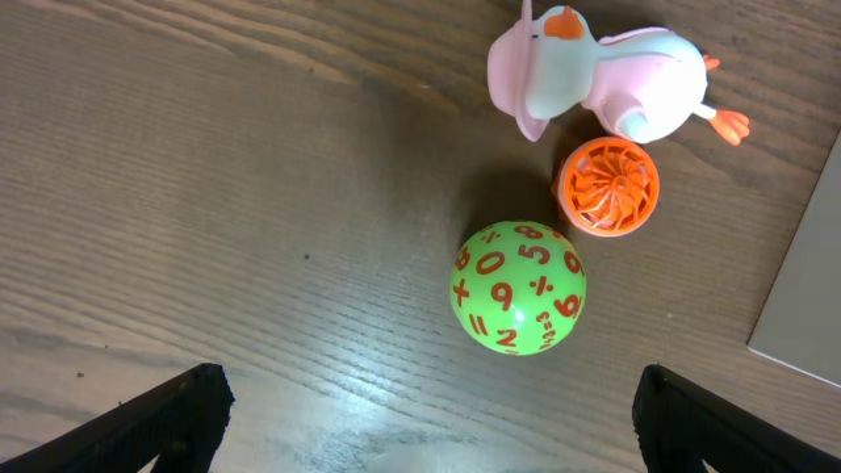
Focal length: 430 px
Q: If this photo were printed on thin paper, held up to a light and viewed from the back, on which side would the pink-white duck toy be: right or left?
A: left
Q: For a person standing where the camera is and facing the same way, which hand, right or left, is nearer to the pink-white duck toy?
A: right
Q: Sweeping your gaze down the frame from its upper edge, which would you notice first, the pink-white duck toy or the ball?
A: the pink-white duck toy
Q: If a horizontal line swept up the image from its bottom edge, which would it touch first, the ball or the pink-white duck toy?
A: the ball
